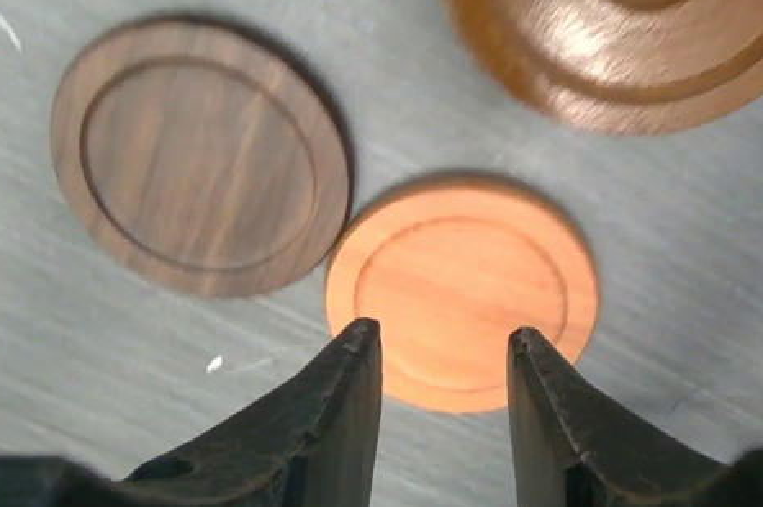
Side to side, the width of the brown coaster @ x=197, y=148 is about 9 cm.
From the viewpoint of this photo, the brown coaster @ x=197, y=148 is 21 cm away.
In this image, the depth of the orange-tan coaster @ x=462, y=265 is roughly 22 cm.
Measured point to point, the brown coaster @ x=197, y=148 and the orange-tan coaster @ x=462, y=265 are 9 cm apart.
